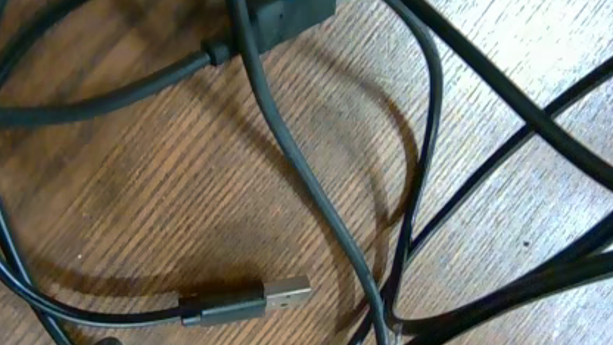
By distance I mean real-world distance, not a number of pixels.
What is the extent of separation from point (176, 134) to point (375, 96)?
58 mm

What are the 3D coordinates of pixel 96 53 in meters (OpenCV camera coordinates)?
(-0.049, -0.028, 0.109)

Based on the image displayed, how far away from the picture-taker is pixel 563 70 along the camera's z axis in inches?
6.61

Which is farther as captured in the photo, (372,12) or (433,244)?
(433,244)

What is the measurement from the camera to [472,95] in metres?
0.154

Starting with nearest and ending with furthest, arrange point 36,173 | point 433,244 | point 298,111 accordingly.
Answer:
point 36,173 < point 298,111 < point 433,244

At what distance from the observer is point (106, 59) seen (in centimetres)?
11.0

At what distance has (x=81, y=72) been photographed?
0.109 metres

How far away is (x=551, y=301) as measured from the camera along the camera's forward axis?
0.184m

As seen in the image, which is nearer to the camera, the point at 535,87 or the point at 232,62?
the point at 232,62

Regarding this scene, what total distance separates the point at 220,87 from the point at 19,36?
0.151ft

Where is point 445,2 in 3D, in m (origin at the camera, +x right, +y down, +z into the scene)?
(0.040, -0.049, 0.145)

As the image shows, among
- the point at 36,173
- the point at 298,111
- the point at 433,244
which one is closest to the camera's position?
the point at 36,173

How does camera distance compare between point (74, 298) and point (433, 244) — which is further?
point (433, 244)

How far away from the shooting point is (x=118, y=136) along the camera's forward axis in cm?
11.4

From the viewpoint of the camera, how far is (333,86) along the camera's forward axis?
135 mm

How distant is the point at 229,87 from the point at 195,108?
0.010 metres

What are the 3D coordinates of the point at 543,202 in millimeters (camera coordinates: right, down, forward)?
(83, 11, 174)

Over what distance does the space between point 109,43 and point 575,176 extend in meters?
0.161

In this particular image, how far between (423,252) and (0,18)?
132 mm

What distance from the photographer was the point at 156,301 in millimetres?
123

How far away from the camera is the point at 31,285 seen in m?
0.107

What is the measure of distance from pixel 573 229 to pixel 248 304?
12.8 centimetres
